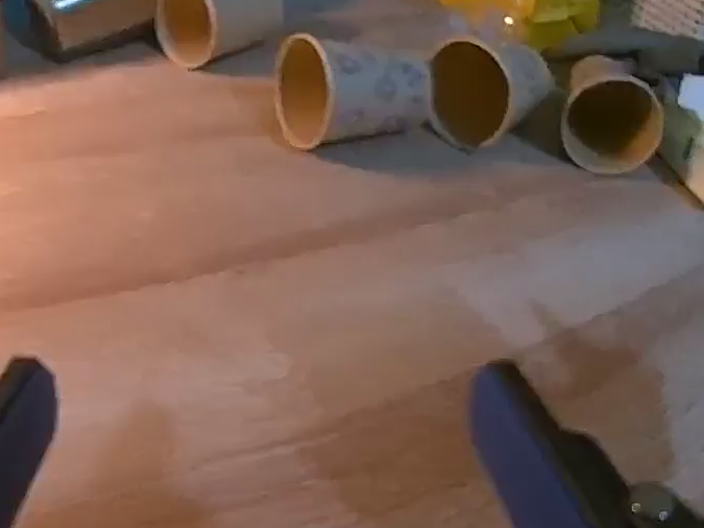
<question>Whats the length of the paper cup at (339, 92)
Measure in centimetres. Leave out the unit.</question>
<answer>10.0</answer>
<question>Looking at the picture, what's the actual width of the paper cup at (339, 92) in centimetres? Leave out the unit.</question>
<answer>5.7</answer>
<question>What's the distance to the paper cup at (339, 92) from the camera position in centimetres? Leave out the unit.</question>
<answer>36.4</answer>
